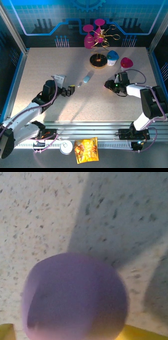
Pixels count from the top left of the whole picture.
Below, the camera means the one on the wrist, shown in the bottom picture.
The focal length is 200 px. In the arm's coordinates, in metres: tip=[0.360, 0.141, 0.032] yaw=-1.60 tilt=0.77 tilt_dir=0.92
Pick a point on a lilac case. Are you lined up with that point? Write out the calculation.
Lilac case: pixel (72, 299)
Going straight down, the gripper lands at: (63, 334)
Gap right in the image: about 0.012 m
Gap up in the image: about 0.020 m
Image right, in the arm's axes = (cos(yaw), sin(yaw)) = (cos(-1.60), sin(-1.60)) = (-0.029, -1.000)
Image up, in the arm's axes = (-sin(yaw), cos(yaw)) = (1.000, -0.029)
Move = gap right * image right + gap up * image up = 0.012 * (-0.029, -1.000) + 0.020 * (1.000, -0.029) = (0.020, -0.013) m
New position = tip + move = (0.360, 0.141) + (0.020, -0.013) = (0.380, 0.128) m
Distance to move = sqrt(0.020^2 + (-0.013)^2) = 0.024 m
Lined up (within 0.02 m)? 0.024 >= 0.02, so no
